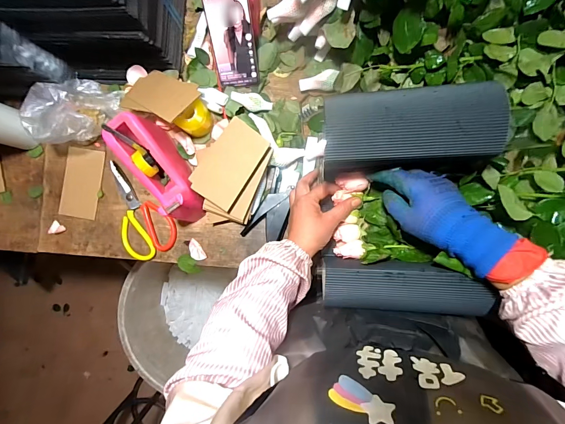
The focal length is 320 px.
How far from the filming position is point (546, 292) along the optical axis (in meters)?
0.317

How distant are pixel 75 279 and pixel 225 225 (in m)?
1.233

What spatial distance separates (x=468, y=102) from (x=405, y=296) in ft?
0.836

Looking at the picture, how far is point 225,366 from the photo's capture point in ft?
1.206

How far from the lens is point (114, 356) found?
4.879ft

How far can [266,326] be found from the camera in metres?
0.412

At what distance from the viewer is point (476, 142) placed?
385 millimetres

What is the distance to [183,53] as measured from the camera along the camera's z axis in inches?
23.80

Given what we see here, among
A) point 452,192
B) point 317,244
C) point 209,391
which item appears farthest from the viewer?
point 317,244

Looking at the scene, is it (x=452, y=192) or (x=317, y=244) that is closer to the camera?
(x=452, y=192)

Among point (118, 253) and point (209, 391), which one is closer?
point (209, 391)

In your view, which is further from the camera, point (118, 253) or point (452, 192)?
point (118, 253)

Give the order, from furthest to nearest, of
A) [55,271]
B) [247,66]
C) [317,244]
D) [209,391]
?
1. [55,271]
2. [247,66]
3. [317,244]
4. [209,391]

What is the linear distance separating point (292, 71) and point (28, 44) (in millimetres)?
456

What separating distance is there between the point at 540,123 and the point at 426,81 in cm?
18.6

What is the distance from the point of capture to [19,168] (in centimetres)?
63.3

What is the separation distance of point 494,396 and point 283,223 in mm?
387

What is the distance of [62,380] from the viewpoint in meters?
1.509

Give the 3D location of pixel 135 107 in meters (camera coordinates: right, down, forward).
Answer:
(-0.270, -0.192, 0.568)

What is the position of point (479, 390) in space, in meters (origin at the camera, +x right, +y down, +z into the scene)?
(0.149, 0.136, 0.246)

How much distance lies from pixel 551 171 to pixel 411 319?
0.971 feet

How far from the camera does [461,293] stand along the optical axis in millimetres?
417

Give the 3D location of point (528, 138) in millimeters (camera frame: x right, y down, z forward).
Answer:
(405, -121, 539)
